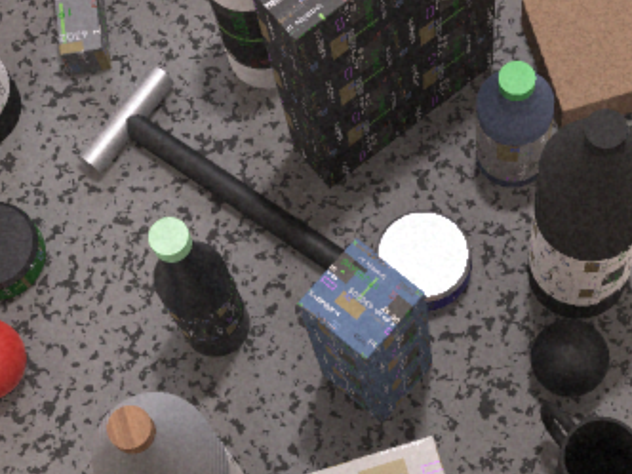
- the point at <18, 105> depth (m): 1.47
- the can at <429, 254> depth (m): 1.35
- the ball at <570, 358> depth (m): 1.28
